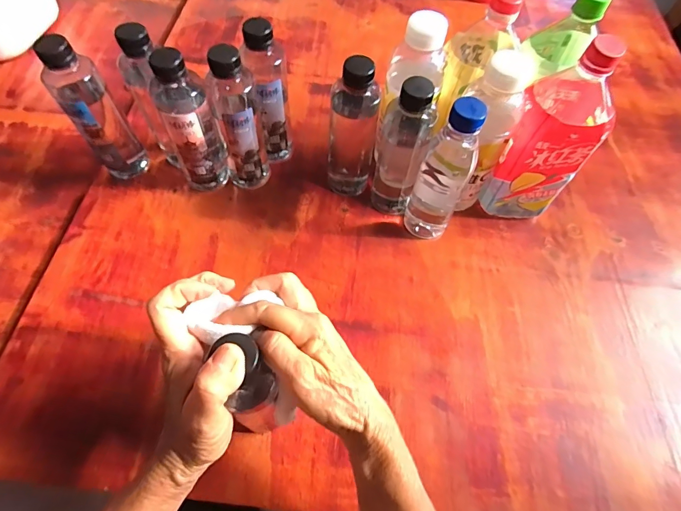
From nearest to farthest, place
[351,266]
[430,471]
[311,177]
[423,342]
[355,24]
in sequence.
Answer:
[430,471]
[423,342]
[351,266]
[311,177]
[355,24]

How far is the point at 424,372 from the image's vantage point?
418 millimetres

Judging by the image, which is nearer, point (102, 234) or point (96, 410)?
point (96, 410)

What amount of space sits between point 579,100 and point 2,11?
0.832m

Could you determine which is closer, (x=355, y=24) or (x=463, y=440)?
(x=463, y=440)

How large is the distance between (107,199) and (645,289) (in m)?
0.680

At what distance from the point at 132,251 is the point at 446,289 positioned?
0.380 m

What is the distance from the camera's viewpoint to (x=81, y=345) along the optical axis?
1.374 feet

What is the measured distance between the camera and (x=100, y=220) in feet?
1.626

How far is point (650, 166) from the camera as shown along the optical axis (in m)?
0.570

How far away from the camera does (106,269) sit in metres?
0.462

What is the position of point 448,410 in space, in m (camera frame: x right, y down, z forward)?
(0.110, 0.158, 0.400)

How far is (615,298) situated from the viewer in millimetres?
468

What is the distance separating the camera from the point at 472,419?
39.6cm

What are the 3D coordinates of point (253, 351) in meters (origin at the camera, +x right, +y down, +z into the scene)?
(-0.055, 0.060, 0.248)

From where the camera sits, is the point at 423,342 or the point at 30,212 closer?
the point at 423,342

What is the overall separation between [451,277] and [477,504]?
232mm

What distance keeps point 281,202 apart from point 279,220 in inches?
1.13

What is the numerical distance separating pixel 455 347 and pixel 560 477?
150mm

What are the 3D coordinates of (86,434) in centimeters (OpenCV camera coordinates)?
(-24.2, 17.0, 37.5)

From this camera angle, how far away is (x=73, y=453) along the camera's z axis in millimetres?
367

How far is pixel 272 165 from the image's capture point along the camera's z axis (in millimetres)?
549

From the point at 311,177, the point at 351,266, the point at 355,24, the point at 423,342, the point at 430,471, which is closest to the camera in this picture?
the point at 430,471
